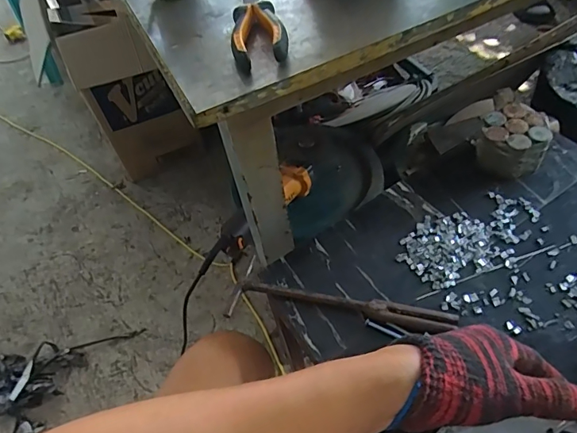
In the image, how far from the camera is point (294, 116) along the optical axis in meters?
1.22

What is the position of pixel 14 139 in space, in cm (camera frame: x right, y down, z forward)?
(-95.8, -27.1, 160.3)

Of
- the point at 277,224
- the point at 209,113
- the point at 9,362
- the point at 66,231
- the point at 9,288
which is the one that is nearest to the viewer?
the point at 209,113

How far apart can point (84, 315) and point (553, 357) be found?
1.08 metres

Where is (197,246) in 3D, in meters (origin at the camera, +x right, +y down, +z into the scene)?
(-0.252, 0.082, 1.262)

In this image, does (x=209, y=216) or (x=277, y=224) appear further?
(x=209, y=216)

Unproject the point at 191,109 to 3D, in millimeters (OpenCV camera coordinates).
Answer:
(-87, -97, 412)

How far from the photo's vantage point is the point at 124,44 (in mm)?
1060

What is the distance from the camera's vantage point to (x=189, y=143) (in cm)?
140.6

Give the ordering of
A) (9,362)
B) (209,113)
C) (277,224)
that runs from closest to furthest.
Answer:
(209,113) < (277,224) < (9,362)

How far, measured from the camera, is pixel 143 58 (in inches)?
41.96

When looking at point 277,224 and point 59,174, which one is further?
point 59,174

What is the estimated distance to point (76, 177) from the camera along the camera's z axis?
1.48m

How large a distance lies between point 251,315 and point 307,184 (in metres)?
0.41

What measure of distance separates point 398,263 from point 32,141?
1.54 m

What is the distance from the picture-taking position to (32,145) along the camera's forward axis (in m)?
1.59

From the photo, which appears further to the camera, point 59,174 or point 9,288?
point 59,174

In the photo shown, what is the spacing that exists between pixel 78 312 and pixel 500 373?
1.11 metres

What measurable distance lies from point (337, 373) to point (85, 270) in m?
1.11

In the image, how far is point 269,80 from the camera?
426mm

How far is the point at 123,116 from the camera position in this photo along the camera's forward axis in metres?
1.25

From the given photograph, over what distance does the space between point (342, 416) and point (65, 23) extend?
1.13m

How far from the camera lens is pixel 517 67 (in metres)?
1.03
